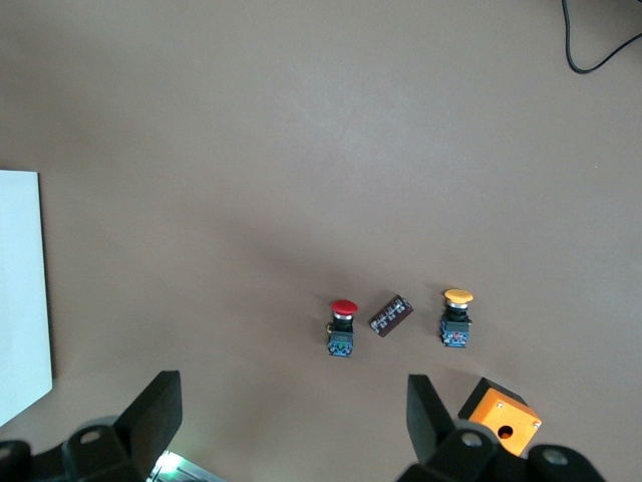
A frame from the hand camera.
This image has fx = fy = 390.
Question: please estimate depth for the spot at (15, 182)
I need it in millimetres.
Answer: 538mm.

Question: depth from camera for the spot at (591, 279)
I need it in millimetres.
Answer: 560mm.

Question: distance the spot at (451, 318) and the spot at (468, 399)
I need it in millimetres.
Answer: 146mm.

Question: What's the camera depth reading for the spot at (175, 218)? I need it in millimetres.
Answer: 580mm.

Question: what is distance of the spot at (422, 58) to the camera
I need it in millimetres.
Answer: 525mm.

